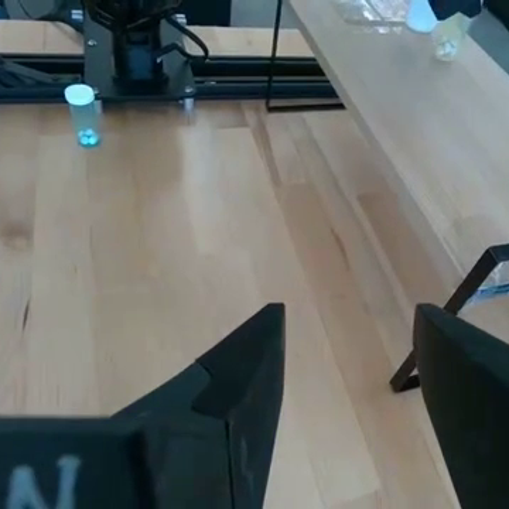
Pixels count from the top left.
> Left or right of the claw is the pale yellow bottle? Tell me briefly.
I'd say right.
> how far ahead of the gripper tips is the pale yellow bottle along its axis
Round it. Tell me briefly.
Still 0.39m.
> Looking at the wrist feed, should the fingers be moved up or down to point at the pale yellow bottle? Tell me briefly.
Up, as the camera sees it.
